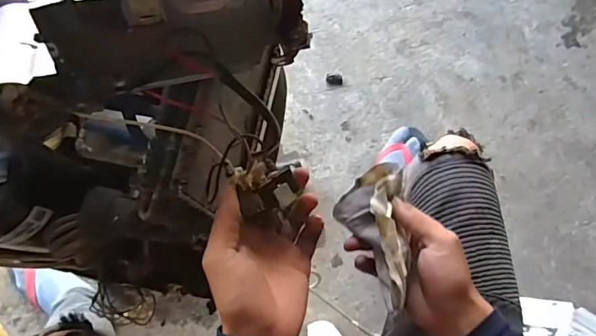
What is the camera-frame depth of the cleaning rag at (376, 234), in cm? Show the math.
Edges: (380, 163), (394, 314)
Real span parallel to the image plane ≈ 15.2 cm
Apparent span = √((394 - 380)² + (314 - 163)²) = 152 px
Focal length ≈ 460 px
Depth = focal length × real span / apparent span = 460 × 15.2 / 152 = 46.0 cm
